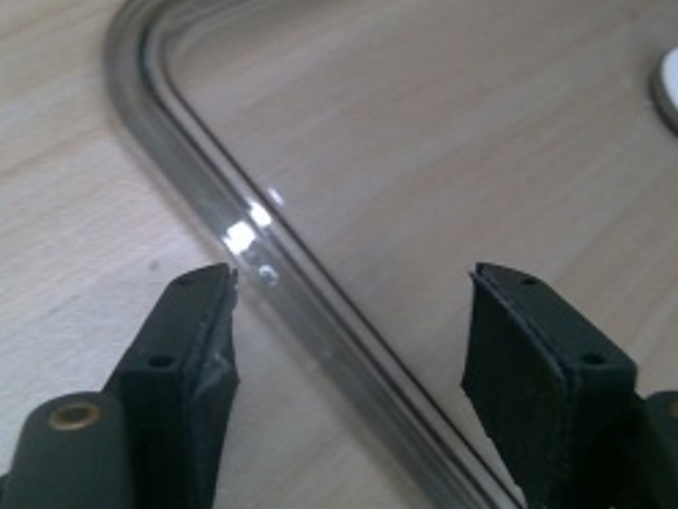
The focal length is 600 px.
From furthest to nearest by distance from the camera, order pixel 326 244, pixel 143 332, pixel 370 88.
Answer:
pixel 370 88
pixel 326 244
pixel 143 332

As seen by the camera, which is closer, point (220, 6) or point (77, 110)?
point (77, 110)

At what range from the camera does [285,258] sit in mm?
125

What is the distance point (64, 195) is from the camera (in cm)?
11.3

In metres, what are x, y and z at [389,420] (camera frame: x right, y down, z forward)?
(0.010, 0.033, 0.118)

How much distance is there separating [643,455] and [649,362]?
93 millimetres

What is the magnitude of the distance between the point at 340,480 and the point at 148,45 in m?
0.102

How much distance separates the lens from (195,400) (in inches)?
2.77

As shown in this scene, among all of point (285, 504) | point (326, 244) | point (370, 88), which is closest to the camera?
point (285, 504)

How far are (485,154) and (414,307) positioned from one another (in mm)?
49

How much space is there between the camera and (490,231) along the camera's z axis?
14.6cm

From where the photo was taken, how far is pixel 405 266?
13.4 centimetres

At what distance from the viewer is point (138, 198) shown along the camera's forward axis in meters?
0.118

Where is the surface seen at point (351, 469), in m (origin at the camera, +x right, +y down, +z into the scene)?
(0.002, 0.041, 0.112)

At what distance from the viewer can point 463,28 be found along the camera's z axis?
0.564ft

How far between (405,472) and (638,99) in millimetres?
137

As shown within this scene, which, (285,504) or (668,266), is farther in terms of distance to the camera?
(668,266)

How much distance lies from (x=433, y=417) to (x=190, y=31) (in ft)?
0.337

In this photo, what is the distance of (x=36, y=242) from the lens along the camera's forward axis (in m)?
0.108

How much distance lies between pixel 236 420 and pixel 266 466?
10 millimetres

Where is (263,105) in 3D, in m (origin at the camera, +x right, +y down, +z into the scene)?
(-0.018, -0.034, 0.138)

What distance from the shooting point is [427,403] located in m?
0.123

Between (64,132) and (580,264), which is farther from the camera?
(580,264)
